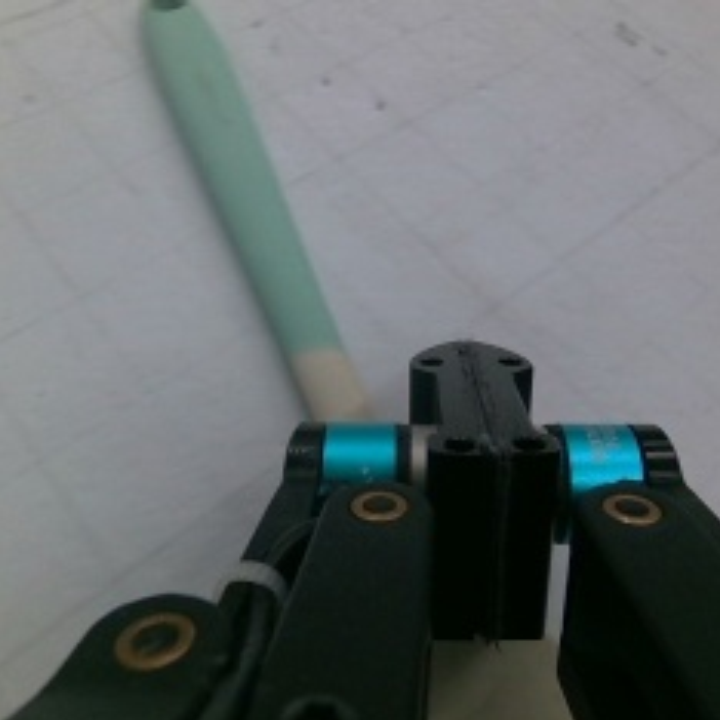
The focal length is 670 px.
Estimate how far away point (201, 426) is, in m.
0.113
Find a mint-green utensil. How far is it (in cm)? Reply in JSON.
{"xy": [241, 186], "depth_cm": 13.7}
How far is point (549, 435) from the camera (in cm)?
7.8
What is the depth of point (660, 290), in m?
0.136
